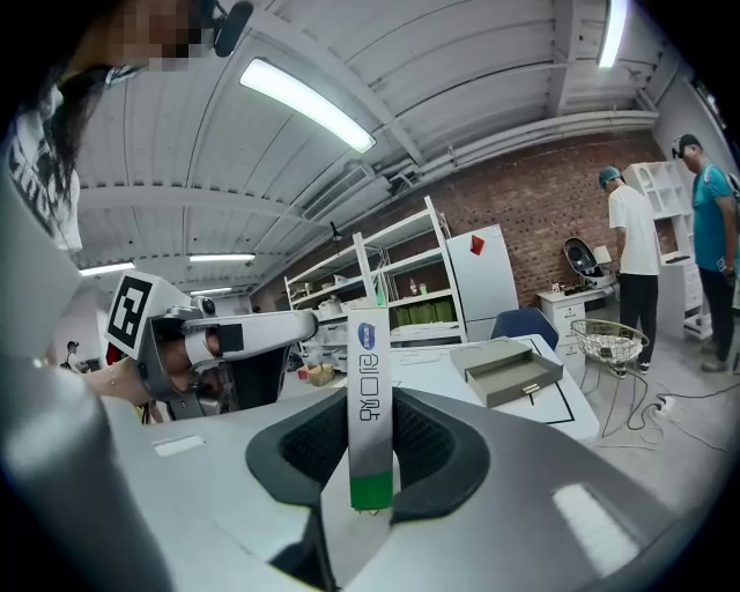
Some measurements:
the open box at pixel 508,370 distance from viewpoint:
0.43m
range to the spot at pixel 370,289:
2.16m
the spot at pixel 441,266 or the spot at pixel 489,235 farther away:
The spot at pixel 441,266
